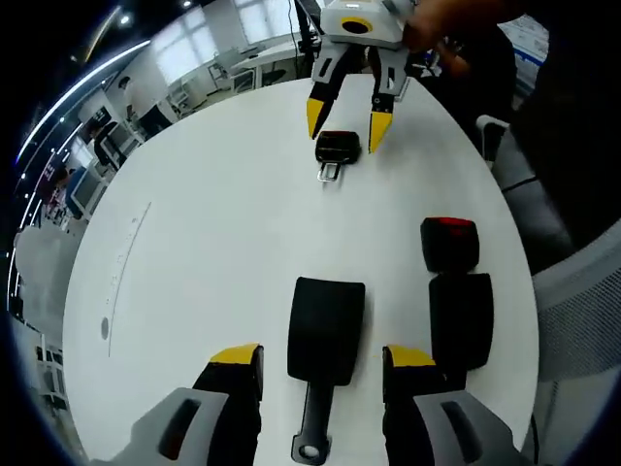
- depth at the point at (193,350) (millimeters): 157
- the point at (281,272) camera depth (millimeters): 182
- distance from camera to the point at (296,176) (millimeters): 235
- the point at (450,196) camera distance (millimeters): 193
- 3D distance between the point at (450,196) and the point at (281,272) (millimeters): 199
